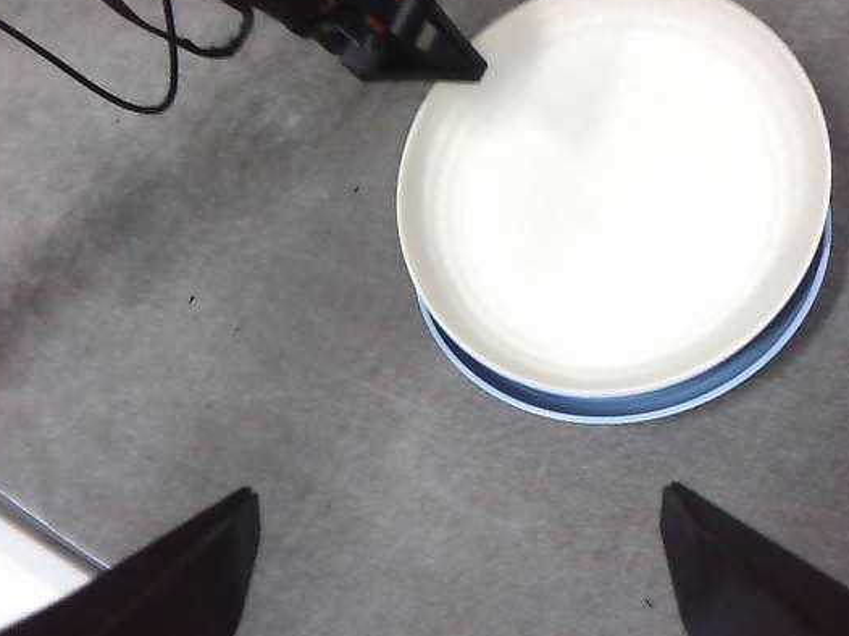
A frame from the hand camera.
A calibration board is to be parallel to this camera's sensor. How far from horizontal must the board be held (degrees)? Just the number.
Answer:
31
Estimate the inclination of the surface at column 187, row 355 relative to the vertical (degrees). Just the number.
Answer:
90
